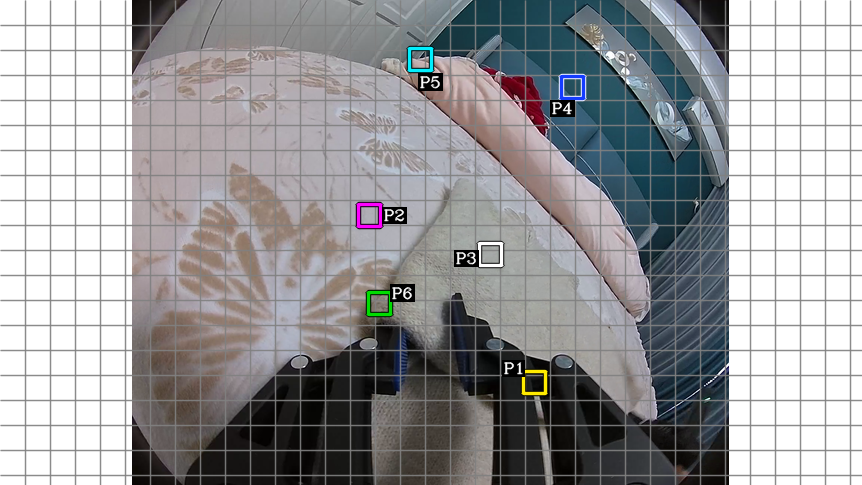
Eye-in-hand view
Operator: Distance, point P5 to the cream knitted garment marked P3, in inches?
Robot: 30.1 in
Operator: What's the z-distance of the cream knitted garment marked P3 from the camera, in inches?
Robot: 7.5 in
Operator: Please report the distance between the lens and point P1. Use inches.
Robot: 2.4 in
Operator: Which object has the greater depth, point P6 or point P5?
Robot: point P5
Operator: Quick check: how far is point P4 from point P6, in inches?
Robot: 71.3 in
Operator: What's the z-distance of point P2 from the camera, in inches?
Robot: 5.3 in
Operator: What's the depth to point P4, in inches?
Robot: 43.2 in
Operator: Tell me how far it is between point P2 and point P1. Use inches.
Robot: 4.7 in
